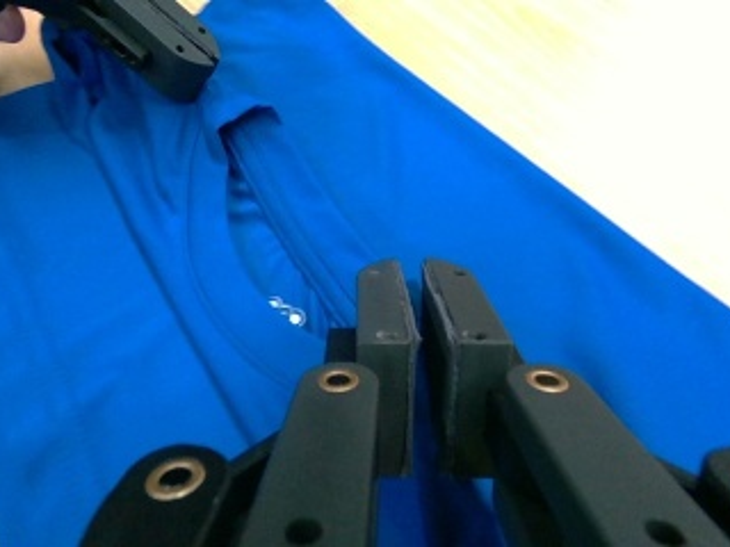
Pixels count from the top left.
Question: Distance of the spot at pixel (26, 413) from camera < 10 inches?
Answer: Yes

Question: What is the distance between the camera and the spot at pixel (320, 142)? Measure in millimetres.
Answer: Close to 221 millimetres.

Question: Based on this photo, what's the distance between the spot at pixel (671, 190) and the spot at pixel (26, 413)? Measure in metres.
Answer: Close to 0.249 metres.

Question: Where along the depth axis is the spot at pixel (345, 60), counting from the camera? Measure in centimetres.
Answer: The spot at pixel (345, 60) sits about 25.7 centimetres away.

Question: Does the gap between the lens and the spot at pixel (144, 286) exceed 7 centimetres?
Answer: Yes

